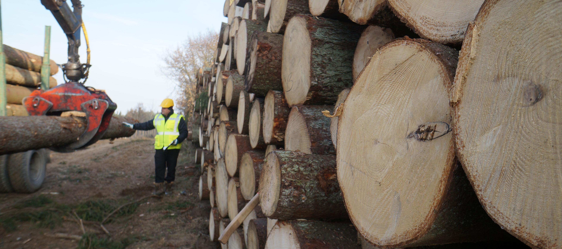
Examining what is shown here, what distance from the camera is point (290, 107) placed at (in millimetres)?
2242

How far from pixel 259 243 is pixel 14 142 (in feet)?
8.54

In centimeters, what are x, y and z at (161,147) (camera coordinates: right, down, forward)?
(-220, 42, 563)

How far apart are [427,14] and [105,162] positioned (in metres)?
9.06

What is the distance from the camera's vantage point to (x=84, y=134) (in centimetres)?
429

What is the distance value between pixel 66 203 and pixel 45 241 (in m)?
1.43

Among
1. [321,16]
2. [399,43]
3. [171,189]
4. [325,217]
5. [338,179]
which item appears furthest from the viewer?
[171,189]

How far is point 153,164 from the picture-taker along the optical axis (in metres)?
8.41

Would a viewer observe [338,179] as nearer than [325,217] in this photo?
Yes

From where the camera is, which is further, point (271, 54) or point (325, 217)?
point (271, 54)

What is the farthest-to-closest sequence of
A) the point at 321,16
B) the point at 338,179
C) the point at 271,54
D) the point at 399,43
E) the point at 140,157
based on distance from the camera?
the point at 140,157 > the point at 271,54 > the point at 321,16 > the point at 338,179 > the point at 399,43

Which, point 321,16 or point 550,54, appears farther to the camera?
point 321,16

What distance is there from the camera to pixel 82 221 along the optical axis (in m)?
4.16

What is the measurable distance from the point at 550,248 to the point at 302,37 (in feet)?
5.34

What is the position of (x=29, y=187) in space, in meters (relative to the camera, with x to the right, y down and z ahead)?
(-4.31, 1.08, 5.24)

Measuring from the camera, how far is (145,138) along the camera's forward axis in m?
15.4

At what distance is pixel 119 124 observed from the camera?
534 cm

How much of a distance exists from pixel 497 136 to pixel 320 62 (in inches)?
49.7

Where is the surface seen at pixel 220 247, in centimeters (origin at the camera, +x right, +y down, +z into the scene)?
(-76, 156, 387)

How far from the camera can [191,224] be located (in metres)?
4.54

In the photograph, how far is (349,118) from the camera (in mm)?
1201

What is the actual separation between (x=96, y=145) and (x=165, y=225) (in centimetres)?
1045

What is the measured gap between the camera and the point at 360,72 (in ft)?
3.65
